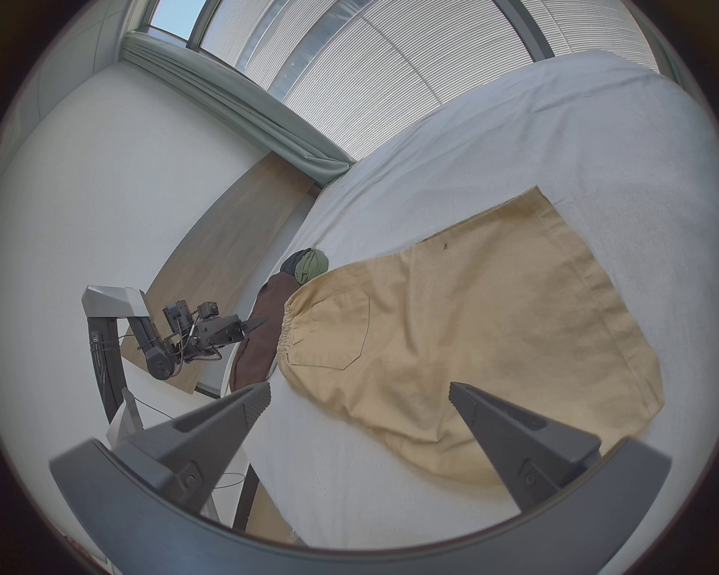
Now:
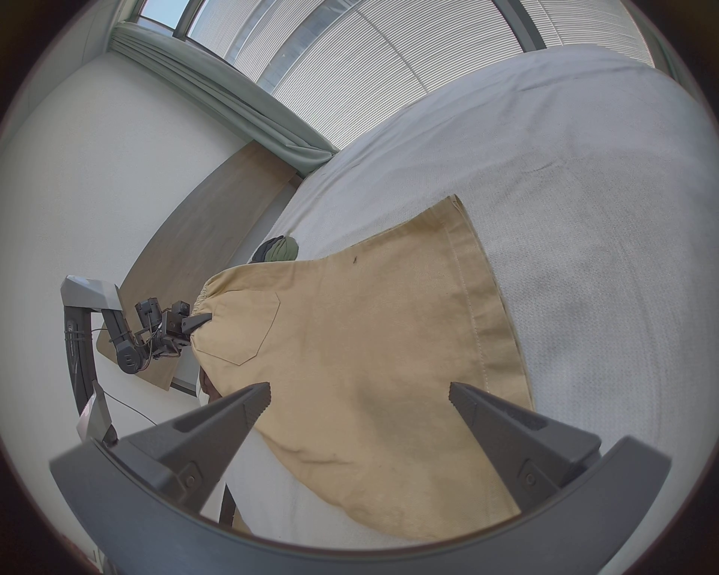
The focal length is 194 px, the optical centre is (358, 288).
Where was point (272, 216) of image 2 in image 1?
[292, 227]
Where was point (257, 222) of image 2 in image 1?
[279, 232]
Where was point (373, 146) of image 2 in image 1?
[394, 162]
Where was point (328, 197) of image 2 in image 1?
[354, 212]
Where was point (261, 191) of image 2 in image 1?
[281, 202]
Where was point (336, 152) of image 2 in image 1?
[353, 163]
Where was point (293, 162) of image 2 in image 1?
[312, 173]
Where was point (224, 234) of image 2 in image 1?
[247, 244]
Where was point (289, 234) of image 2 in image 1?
[315, 246]
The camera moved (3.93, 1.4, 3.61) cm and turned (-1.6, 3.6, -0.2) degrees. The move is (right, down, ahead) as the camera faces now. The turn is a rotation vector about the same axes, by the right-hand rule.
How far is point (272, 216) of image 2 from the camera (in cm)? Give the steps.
Match in image 1: (292, 227)
Lens distortion: too large to triangulate
Estimated depth ≈ 108.0 cm
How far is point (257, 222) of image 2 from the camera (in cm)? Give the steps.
Match in image 1: (279, 232)
Lens distortion: too large to triangulate
Estimated depth ≈ 100.6 cm
